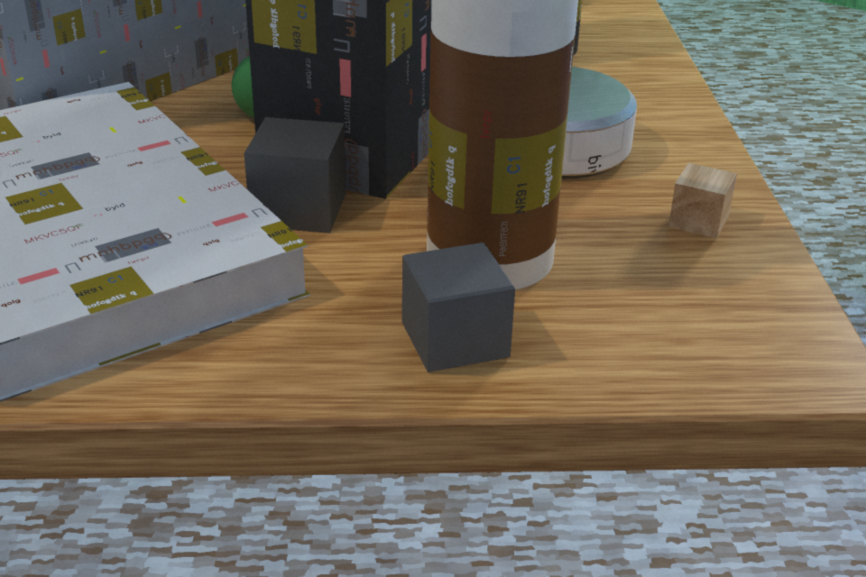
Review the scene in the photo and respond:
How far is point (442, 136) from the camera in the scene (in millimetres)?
499

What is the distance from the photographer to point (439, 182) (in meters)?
0.513

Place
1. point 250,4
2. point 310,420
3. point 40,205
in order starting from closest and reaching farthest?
point 310,420
point 40,205
point 250,4

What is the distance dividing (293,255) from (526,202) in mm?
108

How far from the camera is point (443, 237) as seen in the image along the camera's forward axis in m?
0.526

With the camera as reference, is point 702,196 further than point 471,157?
Yes

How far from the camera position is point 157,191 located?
1.793ft

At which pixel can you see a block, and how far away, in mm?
(702, 200), 567 mm

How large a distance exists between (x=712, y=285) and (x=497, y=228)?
11.1 cm

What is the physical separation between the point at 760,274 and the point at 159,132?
319 mm

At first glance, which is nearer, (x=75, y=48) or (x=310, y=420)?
(x=310, y=420)

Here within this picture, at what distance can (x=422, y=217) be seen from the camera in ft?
1.922

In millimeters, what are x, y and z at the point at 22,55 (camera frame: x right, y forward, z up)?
(-225, 617, 128)

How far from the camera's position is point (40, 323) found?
1.490ft

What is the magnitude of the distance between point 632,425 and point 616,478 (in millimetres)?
1340

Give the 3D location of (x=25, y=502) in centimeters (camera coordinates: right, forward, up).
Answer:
(-61.1, 168.9, -32.2)

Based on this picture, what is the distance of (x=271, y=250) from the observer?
19.84 inches

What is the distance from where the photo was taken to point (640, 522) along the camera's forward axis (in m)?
1.681
